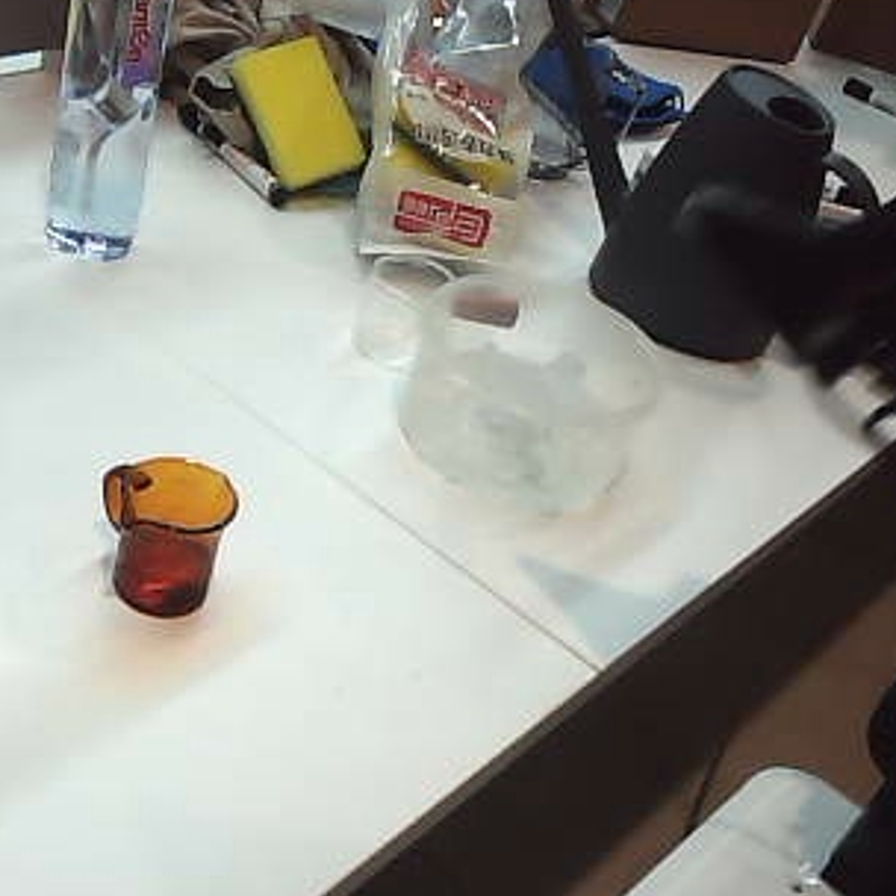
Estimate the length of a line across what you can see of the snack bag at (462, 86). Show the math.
Real size ≈ 11.0 cm
Edge pixels: (375, 74), (526, 95)
Size in pixels = √((526 - 375)² + (95 - 74)²) = 152 px
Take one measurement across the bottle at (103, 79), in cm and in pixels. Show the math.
Real size ≈ 5.9 cm
Edge pixels: (64, 73), (157, 88)
Size in pixels = √((157 - 64)² + (88 - 73)²) = 94 px
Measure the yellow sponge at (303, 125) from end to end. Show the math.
Real size ≈ 10.4 cm
Edge pixels: (270, 47), (325, 177)
Size in pixels = √((325 - 270)² + (177 - 47)²) = 141 px
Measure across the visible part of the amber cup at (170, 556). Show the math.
Real size ≈ 7.9 cm
Edge pixels: (170, 458), (170, 614)
Size in pixels = 614 - 458 = 156 px
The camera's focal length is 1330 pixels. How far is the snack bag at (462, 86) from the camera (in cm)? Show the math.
Distance = focal length · real size / size in pixels = 1330 · 11.0 / 152 = 96.2 cm
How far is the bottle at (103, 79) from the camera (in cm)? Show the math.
Distance = focal length · real size / size in pixels = 1330 · 5.9 / 94 = 83.5 cm
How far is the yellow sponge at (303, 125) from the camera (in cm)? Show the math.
Distance = focal length · real size / size in pixels = 1330 · 10.4 / 141 = 98.1 cm
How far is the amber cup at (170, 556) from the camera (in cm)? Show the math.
Distance = focal length · real size / size in pixels = 1330 · 7.9 / 156 = 67.4 cm
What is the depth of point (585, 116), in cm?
99.7
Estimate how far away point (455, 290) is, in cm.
89.5
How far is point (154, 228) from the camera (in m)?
0.965
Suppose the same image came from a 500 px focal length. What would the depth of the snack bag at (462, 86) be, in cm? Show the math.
Distance = focal length · real size / size in pixels = 500 · 11.0 / 152 = 36.2 cm
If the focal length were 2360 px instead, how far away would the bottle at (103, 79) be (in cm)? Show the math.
Distance = focal length · real size / size in pixels = 2360 · 5.9 / 94 = 148.1 cm
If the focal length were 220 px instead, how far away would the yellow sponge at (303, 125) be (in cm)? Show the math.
Distance = focal length · real size / size in pixels = 220 · 10.4 / 141 = 16.2 cm
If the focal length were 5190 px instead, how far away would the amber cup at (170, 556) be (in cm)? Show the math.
Distance = focal length · real size / size in pixels = 5190 · 7.9 / 156 = 262.8 cm
